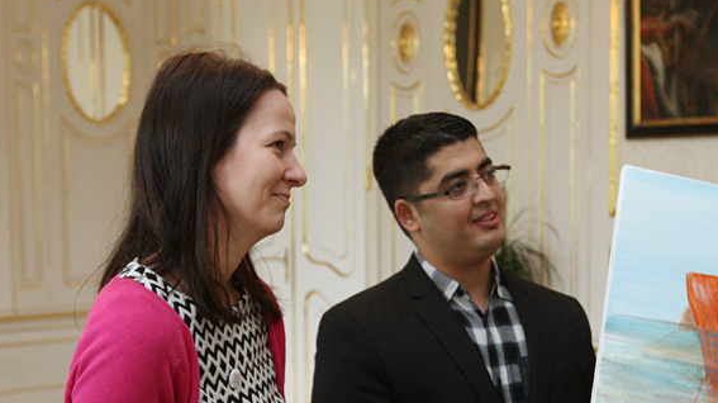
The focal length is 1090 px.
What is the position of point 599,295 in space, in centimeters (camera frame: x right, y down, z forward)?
(144, 56, 637)

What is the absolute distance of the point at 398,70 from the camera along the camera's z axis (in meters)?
7.70

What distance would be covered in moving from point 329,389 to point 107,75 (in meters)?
7.72

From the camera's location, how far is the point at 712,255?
184 centimetres

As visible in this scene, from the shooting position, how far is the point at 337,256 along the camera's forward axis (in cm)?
813

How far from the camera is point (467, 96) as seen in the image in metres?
7.17

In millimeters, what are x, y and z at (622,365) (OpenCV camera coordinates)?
(450, 280, 1815)

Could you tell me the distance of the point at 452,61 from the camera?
23.8 ft

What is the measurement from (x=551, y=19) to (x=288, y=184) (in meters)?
5.08

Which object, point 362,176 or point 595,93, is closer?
point 595,93

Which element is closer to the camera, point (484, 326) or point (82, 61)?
point (484, 326)

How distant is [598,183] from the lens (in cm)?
641

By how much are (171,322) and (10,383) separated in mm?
7586

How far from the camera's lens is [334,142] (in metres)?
8.17

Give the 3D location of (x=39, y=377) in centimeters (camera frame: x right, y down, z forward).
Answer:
(-252, 140, 893)

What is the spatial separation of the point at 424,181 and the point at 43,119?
7.30 metres

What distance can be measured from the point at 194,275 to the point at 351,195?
6.25 m

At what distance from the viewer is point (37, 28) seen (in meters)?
9.08

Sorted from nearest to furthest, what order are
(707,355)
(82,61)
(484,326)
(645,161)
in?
1. (707,355)
2. (484,326)
3. (645,161)
4. (82,61)

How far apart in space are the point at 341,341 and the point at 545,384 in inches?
16.7

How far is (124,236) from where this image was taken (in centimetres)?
185

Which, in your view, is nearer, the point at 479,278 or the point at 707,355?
the point at 707,355

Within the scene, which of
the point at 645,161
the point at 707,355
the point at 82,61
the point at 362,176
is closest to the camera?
the point at 707,355
